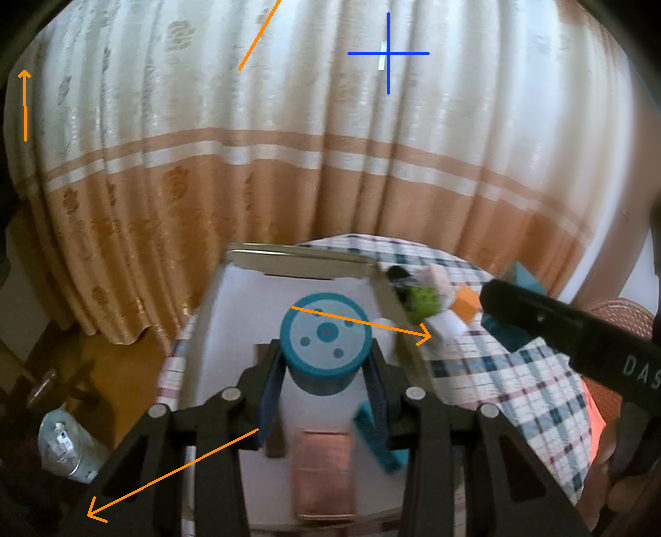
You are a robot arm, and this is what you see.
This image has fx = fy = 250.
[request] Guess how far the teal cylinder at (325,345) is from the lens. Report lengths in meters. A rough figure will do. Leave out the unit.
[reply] 0.09
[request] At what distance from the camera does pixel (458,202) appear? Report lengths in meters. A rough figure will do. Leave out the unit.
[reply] 0.43
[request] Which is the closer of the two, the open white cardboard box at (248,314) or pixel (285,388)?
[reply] pixel (285,388)
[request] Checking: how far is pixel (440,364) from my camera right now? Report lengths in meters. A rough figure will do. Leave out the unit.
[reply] 0.26
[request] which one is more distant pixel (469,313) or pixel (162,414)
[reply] pixel (469,313)
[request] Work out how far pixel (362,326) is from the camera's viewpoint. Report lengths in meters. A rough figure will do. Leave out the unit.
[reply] 0.10
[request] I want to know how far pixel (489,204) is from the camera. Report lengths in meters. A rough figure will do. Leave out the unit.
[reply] 0.46
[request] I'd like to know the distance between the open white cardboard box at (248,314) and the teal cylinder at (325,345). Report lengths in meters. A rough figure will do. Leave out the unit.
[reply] 0.19
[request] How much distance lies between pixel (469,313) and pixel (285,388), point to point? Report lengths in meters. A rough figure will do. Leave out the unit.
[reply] 0.26
